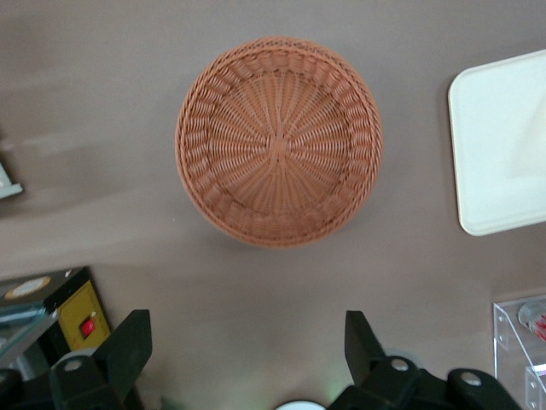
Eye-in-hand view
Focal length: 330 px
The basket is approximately 28.7 centimeters in width.
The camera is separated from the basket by 50.3 centimeters.
